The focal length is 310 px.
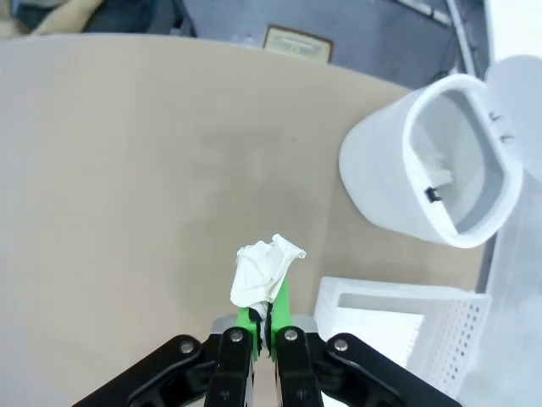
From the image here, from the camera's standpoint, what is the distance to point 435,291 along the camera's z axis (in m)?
0.281

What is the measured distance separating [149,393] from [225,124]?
27.8 cm

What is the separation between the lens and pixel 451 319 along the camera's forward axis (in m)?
0.345

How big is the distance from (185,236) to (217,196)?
55 mm

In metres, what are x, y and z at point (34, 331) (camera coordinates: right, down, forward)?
(-0.311, 0.158, 0.295)

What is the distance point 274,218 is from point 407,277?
18.5cm

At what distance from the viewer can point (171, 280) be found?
1.038 ft

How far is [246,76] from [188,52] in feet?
0.234

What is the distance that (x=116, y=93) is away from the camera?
0.295 m

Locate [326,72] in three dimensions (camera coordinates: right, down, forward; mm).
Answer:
(62, -158, 324)

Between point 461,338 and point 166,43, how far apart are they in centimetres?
50.4

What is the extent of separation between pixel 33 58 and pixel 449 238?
0.493 meters

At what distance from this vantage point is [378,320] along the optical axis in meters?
0.349

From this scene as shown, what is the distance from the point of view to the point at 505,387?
99.6cm

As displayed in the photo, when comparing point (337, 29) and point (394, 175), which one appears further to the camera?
point (337, 29)

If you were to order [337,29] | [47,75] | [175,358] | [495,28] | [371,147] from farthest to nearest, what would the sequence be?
[337,29] → [495,28] → [47,75] → [371,147] → [175,358]

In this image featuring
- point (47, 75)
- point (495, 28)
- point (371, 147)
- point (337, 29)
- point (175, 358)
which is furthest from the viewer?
point (337, 29)

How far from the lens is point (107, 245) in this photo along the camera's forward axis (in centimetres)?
30.4

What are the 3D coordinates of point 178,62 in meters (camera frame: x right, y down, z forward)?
(-0.103, -0.163, 0.302)

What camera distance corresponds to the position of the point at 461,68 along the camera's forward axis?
131.7 centimetres

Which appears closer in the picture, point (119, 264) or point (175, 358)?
point (175, 358)

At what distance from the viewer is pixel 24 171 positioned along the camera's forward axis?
0.283m

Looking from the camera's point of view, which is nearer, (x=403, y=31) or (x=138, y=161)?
(x=138, y=161)
